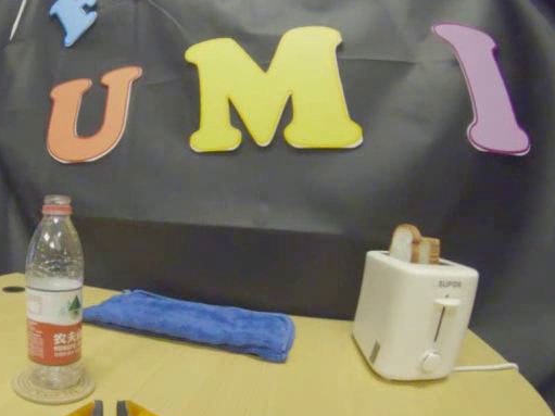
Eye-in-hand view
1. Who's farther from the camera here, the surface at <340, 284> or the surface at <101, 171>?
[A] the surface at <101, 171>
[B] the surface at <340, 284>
[A]
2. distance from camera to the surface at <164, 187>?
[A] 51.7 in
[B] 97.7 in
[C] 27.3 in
[C]
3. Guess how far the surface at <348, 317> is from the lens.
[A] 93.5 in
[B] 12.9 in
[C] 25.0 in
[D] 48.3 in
[C]
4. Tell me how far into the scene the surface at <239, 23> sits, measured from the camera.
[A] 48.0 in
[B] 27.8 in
[B]
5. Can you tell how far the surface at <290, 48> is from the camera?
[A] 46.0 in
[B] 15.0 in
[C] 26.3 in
[C]
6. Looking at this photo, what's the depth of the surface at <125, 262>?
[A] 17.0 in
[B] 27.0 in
[B]
